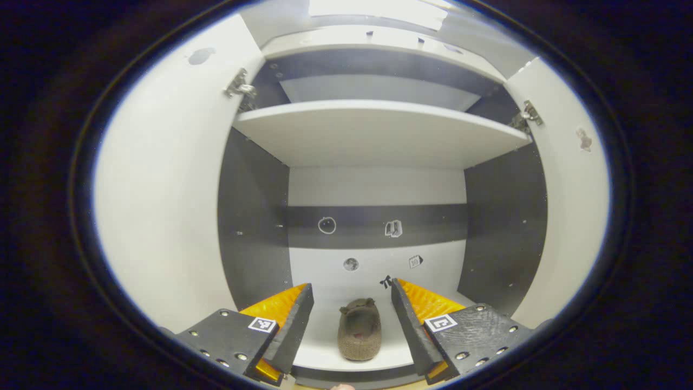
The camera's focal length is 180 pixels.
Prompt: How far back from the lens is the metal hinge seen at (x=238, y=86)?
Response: 0.133 m.

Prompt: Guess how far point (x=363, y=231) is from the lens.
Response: 0.414 m.

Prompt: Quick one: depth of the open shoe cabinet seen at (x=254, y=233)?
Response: 0.257 m.

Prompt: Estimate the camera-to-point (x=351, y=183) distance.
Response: 0.423 m.

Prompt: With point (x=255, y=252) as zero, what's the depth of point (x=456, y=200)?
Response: 0.162 m.

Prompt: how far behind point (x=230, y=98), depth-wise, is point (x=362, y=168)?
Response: 0.293 m.

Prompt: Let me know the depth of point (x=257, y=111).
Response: 0.174 m.

